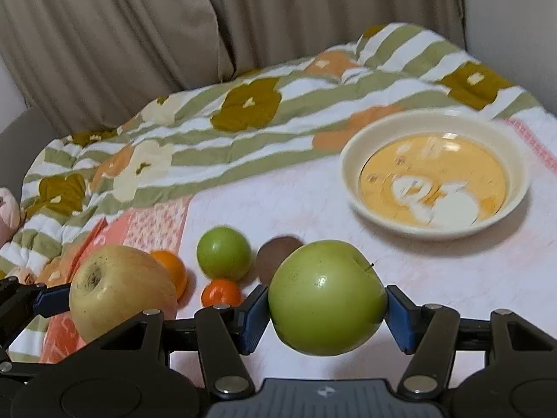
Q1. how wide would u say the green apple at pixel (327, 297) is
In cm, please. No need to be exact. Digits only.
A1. 5

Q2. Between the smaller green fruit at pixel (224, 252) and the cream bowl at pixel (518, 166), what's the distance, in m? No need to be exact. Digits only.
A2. 0.30

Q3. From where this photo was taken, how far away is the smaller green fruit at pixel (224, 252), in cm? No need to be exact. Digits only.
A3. 27

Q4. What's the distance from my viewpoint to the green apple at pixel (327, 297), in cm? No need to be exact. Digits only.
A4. 11

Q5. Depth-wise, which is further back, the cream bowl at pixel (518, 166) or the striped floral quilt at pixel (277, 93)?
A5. striped floral quilt

